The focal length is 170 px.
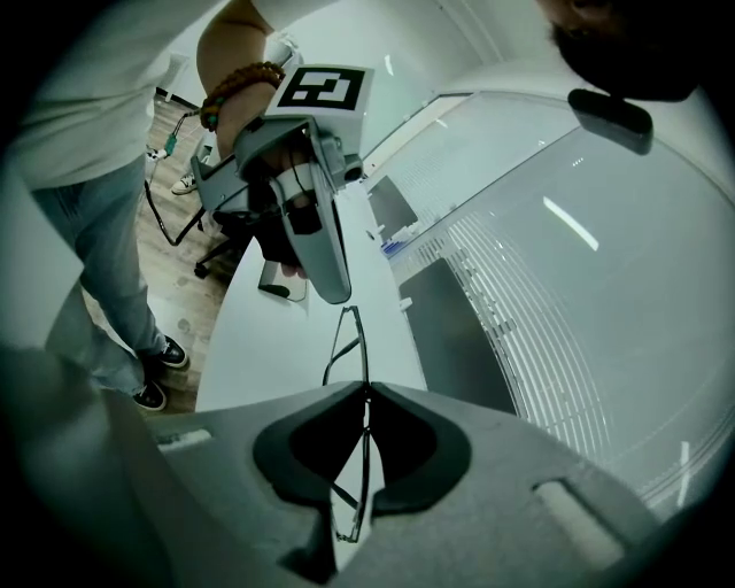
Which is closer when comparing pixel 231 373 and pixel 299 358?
pixel 231 373

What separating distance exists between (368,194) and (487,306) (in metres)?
1.25

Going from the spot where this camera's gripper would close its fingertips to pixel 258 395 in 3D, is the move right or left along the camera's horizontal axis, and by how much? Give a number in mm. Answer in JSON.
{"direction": "left", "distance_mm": 166}

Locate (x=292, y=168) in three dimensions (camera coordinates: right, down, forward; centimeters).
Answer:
(-5.0, -8.2, 9.5)

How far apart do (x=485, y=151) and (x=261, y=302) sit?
4.064 ft

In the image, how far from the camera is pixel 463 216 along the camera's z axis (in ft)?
2.21

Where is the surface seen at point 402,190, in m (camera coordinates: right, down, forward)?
(0.230, -0.680, 1.040)

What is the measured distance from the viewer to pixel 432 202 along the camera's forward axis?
2.716 feet

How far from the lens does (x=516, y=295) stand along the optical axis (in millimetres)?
449

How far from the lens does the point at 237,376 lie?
0.723 ft

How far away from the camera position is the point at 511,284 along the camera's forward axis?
0.47 meters

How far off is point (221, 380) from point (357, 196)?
1.25 metres

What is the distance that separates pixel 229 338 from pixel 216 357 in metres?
0.04

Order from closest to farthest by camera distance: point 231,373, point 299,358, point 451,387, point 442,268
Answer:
point 231,373, point 299,358, point 451,387, point 442,268

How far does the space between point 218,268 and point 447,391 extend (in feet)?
4.08

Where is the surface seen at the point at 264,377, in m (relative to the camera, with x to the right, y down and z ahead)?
(-0.172, 0.141, 0.250)

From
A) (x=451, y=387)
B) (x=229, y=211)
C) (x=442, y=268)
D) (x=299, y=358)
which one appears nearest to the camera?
(x=229, y=211)

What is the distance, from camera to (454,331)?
1.764 ft

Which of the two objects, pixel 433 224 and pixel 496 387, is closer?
pixel 496 387

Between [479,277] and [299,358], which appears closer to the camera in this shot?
[299,358]

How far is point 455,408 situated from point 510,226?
2.406 ft

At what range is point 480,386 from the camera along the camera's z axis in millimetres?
416

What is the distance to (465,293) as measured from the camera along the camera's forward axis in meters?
0.56

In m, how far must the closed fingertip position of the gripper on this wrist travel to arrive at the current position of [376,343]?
0.40

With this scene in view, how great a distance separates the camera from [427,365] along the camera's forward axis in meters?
0.55

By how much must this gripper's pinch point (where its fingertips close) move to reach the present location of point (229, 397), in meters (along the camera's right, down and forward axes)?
(-0.199, 0.104, 0.089)

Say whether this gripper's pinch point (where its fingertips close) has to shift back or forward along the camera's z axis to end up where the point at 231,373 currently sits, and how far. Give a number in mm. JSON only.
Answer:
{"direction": "forward", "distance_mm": 110}
